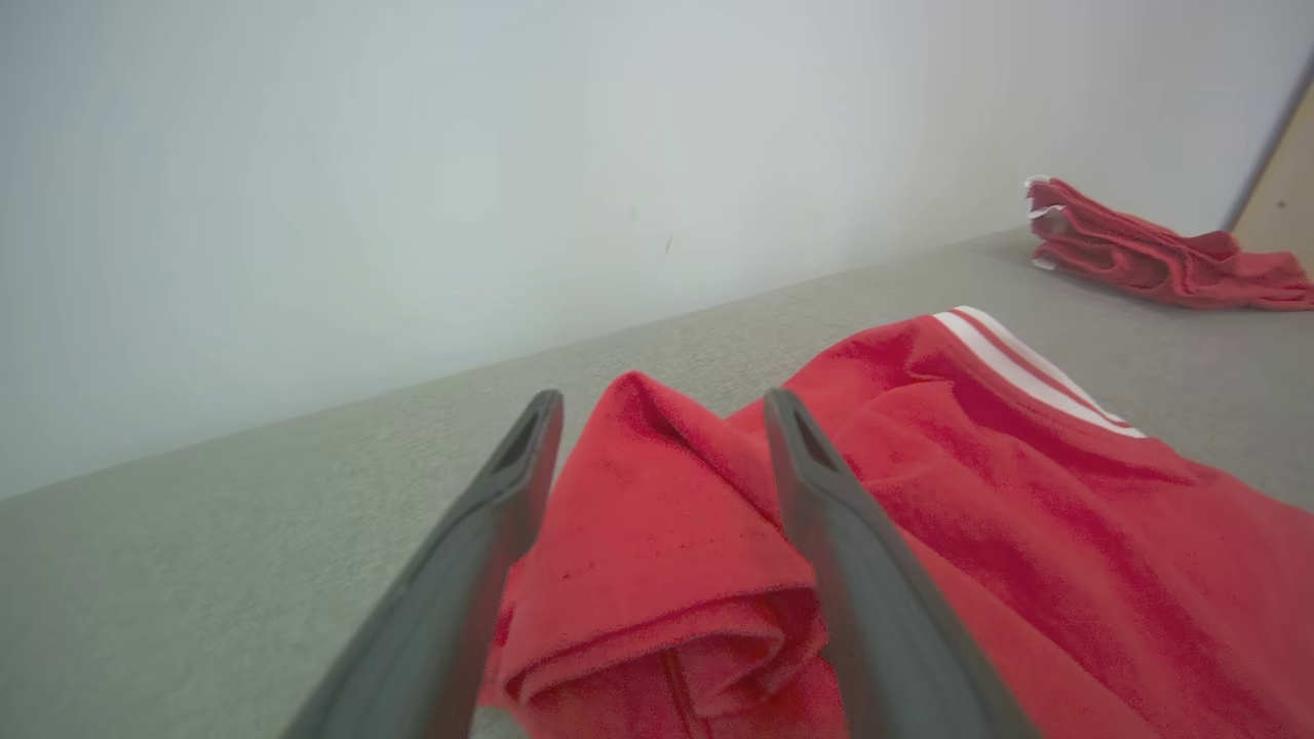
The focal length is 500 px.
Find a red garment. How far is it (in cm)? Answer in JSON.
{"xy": [1111, 247], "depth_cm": 33.9}
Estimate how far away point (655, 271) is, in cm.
50.1
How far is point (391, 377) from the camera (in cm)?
44.7
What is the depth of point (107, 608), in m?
0.176
